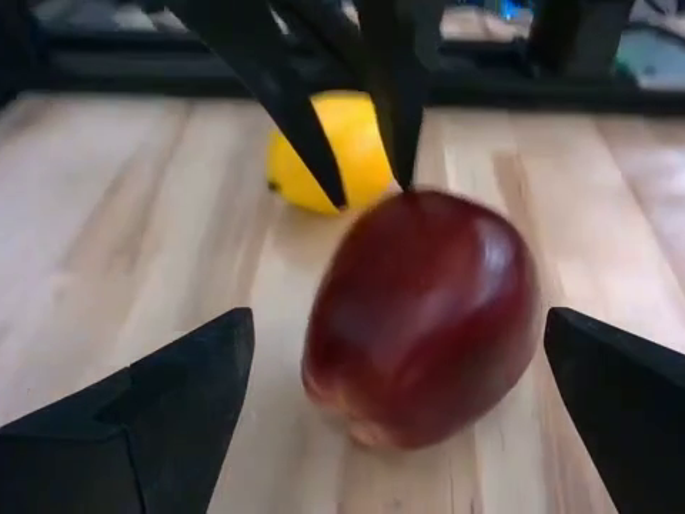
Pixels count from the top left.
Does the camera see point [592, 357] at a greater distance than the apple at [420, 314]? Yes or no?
No.

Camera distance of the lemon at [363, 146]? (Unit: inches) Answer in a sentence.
The lemon at [363, 146] has a depth from the camera of 8.1 in.

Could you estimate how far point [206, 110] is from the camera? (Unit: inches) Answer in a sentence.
Seen from the camera, point [206, 110] lies at a depth of 11.9 in.

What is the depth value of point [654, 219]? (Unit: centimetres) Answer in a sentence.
Point [654, 219] is at a depth of 22.2 cm.

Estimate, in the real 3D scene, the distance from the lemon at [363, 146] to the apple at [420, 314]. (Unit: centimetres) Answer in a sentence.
The straight-line distance between the lemon at [363, 146] and the apple at [420, 314] is 11.2 cm.

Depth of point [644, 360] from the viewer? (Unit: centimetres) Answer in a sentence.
Point [644, 360] sits 7.5 cm from the camera.

